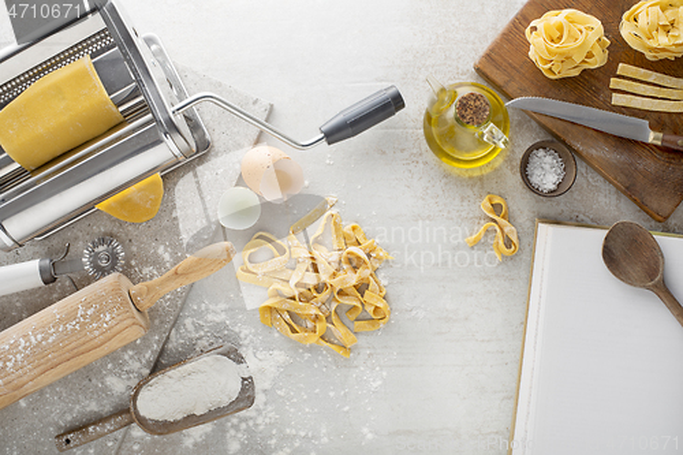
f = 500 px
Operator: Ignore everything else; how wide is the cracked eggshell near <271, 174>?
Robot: 4.3 cm
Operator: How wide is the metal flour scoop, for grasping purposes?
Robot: 5.5 cm
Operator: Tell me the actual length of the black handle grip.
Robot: 6.9 cm
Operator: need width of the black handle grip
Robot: 2.2 cm
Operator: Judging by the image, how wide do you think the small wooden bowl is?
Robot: 4.9 cm
